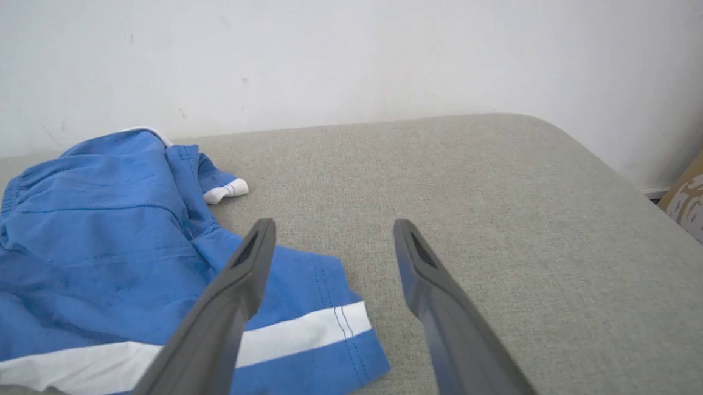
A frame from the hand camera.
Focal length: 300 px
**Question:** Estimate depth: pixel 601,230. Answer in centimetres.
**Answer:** 27.3

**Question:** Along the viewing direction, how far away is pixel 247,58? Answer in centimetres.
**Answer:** 45.7

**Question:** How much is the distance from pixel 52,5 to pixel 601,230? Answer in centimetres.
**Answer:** 72.4

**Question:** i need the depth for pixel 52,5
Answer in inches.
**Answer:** 14.9

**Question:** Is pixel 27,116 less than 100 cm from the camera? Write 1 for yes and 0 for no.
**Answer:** 1

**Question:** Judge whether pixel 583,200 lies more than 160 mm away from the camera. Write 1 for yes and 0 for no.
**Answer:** 1

